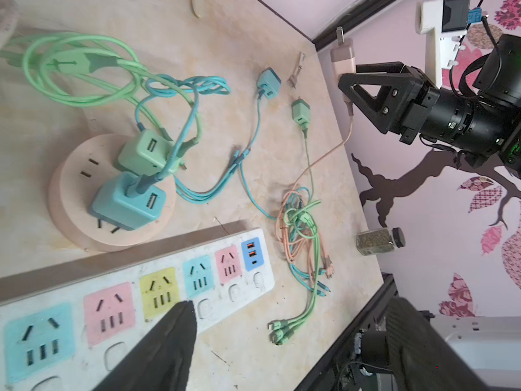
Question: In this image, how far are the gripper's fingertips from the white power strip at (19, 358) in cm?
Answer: 19.7

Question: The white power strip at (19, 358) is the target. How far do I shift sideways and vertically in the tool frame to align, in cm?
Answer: 16.8 to the left; 9.4 down

